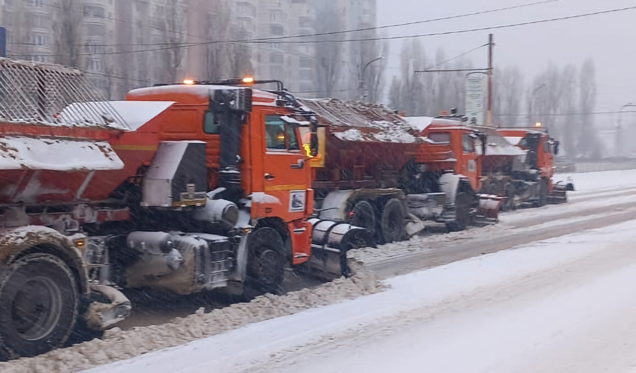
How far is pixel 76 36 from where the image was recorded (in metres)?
32.6

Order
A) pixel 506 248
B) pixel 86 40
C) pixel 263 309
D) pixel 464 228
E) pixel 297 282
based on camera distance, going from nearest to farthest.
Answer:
1. pixel 263 309
2. pixel 297 282
3. pixel 506 248
4. pixel 464 228
5. pixel 86 40

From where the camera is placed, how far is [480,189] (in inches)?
754

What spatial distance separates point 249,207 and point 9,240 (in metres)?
3.36

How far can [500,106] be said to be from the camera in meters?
77.2

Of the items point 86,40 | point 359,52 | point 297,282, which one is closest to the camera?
point 297,282

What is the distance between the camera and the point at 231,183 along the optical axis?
868cm

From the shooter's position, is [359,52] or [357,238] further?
[359,52]

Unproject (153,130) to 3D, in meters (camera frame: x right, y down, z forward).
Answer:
(-1.91, -0.65, 7.63)

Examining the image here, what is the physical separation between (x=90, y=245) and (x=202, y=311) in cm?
152

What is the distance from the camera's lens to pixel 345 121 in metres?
14.1

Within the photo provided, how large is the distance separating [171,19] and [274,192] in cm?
2967

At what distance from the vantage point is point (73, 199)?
6.89 meters

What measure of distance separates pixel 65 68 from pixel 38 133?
121 centimetres

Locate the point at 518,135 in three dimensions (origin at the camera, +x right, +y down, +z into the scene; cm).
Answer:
(776, -196, 2538)

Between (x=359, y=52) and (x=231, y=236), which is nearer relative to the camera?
(x=231, y=236)

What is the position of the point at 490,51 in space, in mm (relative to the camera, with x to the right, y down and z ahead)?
(9777, -7677, 37312)

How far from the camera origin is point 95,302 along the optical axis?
671 centimetres

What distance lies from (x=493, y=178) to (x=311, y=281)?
43.7 ft

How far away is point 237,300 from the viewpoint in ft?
29.2

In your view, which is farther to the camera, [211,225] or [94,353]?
[211,225]

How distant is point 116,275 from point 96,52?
33098mm

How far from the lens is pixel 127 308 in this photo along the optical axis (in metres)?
6.83
